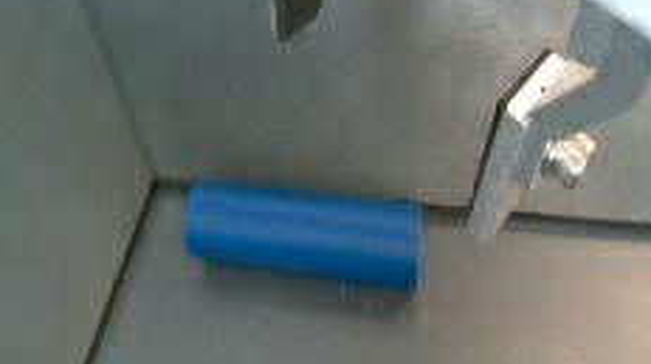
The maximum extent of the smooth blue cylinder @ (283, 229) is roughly 5.7 inches.
